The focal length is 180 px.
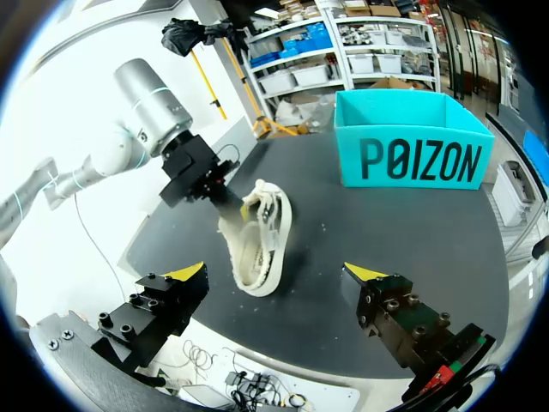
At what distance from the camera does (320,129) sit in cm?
165.3

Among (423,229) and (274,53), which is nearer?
(423,229)

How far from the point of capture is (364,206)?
355 millimetres

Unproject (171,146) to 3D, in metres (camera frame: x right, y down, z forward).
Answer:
(-0.158, -0.086, 0.232)

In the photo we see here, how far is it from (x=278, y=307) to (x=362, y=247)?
182 millimetres

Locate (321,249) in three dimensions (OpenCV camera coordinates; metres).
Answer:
(0.085, 0.086, 0.326)

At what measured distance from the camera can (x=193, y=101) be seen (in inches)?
63.60

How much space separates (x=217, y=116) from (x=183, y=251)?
1.94 meters

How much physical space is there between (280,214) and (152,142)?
272 millimetres

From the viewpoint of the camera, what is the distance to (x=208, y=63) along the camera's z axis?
5.258 feet

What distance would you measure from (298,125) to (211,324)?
2.57 m

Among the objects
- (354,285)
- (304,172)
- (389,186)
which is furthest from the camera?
(304,172)

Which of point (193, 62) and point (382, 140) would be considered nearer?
point (382, 140)

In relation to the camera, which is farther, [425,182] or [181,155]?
[425,182]

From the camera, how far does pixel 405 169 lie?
1.012ft

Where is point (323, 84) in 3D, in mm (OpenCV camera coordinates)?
(571, -1423, 1782)

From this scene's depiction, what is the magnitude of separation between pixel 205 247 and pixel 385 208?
434 millimetres

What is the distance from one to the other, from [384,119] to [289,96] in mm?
2241

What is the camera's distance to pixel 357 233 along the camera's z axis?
31.9cm

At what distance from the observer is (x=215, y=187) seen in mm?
284

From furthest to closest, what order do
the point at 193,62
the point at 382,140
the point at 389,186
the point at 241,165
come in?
the point at 193,62 > the point at 241,165 > the point at 389,186 > the point at 382,140

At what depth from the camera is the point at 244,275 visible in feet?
0.98

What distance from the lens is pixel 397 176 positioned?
1.078ft
